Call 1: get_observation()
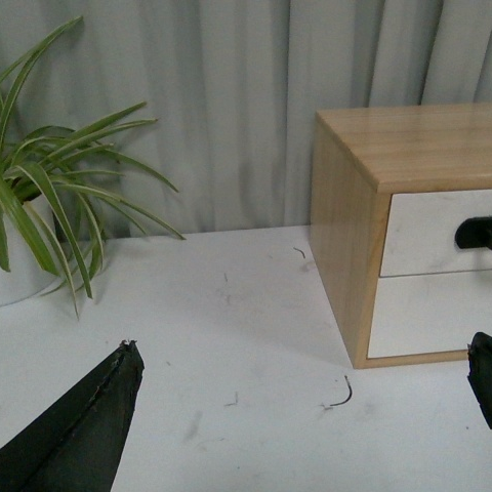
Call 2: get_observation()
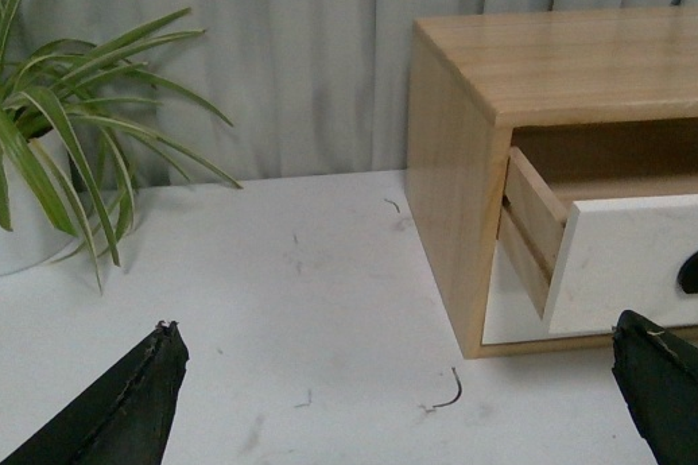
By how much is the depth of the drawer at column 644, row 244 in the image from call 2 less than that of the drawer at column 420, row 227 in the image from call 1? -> 7.7 cm
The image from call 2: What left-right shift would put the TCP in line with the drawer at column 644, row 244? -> Right: 14.1 cm
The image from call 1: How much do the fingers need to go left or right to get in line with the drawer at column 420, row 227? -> Right: 12.7 cm
